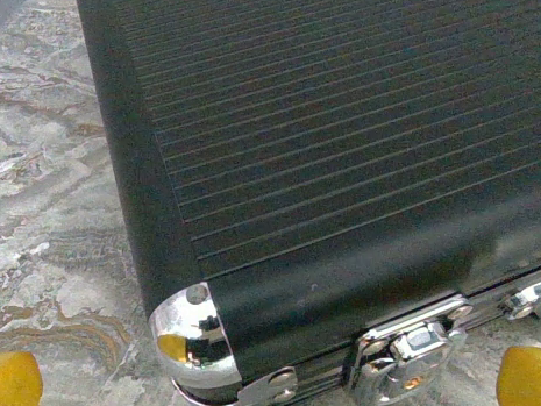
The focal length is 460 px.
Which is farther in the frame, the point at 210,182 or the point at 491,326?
the point at 491,326

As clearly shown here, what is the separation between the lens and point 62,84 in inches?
9.51

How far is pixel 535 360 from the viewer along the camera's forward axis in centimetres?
8.3

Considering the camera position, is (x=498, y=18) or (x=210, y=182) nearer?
(x=210, y=182)

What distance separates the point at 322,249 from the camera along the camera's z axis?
92mm

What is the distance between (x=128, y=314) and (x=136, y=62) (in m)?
0.086

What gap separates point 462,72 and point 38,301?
0.523 feet

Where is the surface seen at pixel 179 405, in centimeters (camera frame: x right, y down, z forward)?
(-2.8, 6.3, 14.1)

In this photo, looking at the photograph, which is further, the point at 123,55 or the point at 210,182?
the point at 123,55

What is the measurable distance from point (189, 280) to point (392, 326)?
0.141 feet

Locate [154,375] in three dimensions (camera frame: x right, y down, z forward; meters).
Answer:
(-0.038, 0.056, 0.147)

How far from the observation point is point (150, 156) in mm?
111

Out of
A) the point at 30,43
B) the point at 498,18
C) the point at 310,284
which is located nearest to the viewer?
the point at 310,284

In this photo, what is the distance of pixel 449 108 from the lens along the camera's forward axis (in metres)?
0.113

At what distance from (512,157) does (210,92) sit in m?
0.076

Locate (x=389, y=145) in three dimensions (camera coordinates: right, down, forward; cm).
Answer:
(2.8, -1.3, 10.7)

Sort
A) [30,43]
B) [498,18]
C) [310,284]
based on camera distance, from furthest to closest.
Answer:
1. [30,43]
2. [498,18]
3. [310,284]

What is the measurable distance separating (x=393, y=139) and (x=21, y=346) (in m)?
0.141

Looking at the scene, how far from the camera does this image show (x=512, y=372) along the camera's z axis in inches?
3.54

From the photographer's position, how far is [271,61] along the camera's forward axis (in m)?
0.129

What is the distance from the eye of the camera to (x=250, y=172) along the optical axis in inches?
4.13

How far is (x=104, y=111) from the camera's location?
0.130m
